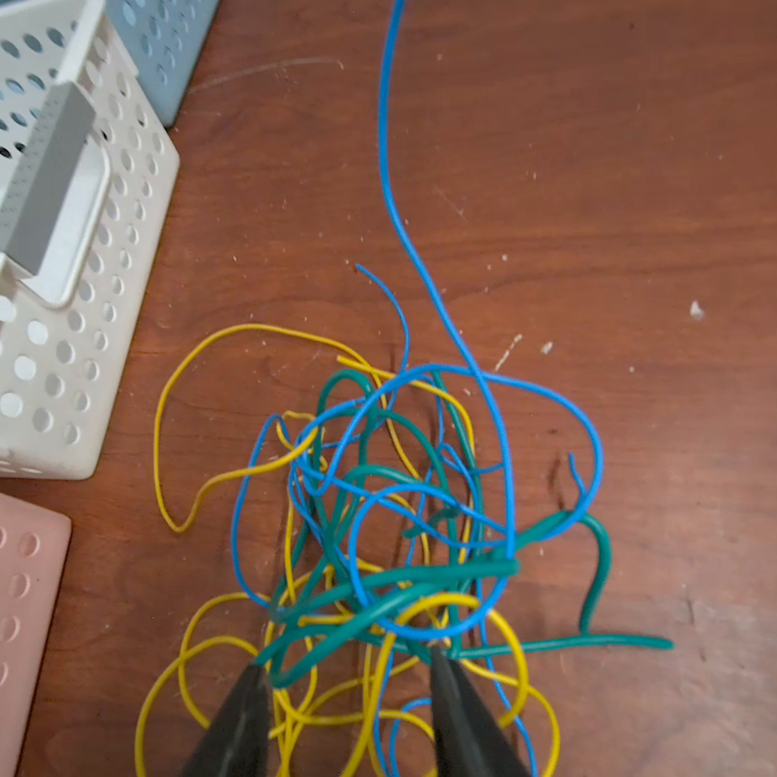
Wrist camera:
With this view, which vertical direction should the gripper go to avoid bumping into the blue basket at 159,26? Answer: Down
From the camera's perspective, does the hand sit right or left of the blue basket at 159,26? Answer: Right
